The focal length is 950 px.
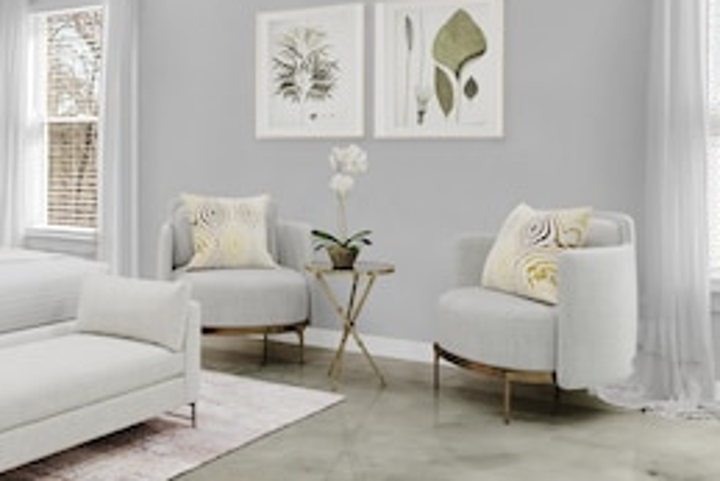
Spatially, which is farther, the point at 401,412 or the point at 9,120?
the point at 9,120

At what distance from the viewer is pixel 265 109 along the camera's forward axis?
5.91 m

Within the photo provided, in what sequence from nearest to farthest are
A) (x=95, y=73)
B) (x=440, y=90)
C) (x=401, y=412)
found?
(x=401, y=412) → (x=440, y=90) → (x=95, y=73)

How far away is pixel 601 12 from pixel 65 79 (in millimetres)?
3839

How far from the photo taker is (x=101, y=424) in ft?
11.4

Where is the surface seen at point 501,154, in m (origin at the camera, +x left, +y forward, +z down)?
(-0.74, 5.31, -0.47)

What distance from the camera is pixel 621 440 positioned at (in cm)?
419

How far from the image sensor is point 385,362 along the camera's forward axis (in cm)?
549

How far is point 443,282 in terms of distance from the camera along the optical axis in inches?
216

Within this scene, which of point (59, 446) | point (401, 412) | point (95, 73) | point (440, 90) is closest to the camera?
point (59, 446)

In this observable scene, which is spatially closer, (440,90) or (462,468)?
(462,468)

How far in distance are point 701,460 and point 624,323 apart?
0.70m

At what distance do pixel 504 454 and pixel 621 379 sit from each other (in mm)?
827

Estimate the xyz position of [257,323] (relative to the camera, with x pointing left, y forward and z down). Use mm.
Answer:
(569, 5123, 446)

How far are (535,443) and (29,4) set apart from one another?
16.0ft

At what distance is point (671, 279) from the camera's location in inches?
187

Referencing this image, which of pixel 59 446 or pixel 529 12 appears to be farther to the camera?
pixel 529 12

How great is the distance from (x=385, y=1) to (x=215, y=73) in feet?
4.12

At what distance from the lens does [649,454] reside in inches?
158

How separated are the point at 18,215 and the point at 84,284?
120 inches

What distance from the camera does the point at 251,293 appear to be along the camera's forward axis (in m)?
5.10

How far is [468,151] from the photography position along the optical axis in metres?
5.40

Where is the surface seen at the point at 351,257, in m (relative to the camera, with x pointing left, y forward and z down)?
(0.06, 5.02, 0.08)
